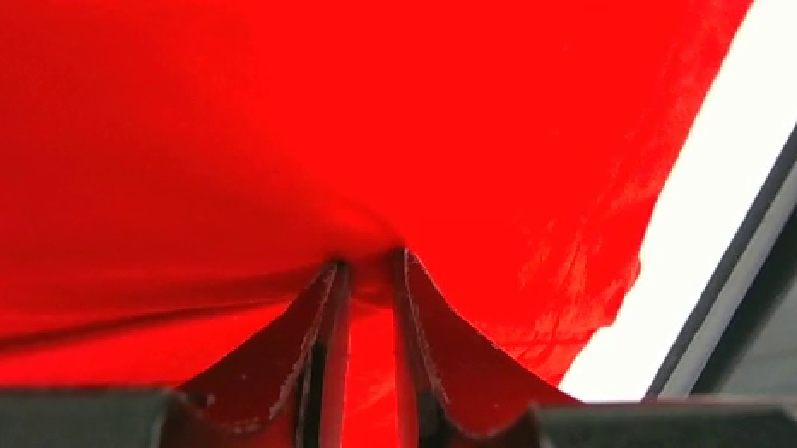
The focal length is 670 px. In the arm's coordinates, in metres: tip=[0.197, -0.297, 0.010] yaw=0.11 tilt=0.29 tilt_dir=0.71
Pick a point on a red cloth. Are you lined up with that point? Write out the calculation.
Red cloth: pixel (171, 41)
Going straight down, the gripper lands at: (364, 263)
Gap right in the picture ~ -0.031 m
Gap up in the picture ~ 0.061 m
Picture right, in the arm's axes = (cos(yaw), sin(yaw)) = (cos(0.11), sin(0.11)) = (0.994, 0.110)
Picture up, in the arm's axes = (-sin(yaw), cos(yaw)) = (-0.110, 0.994)
Move = gap right * picture right + gap up * picture up = -0.031 * (0.994, 0.110) + 0.061 * (-0.110, 0.994) = (-0.038, 0.057) m
Target = tip + move = (0.197, -0.297) + (-0.038, 0.057) = (0.159, -0.240) m
Distance to move = sqrt((-0.038)**2 + 0.057**2) = 0.069 m
Lined up (within 0.02 m)? 0.069 >= 0.02, so no
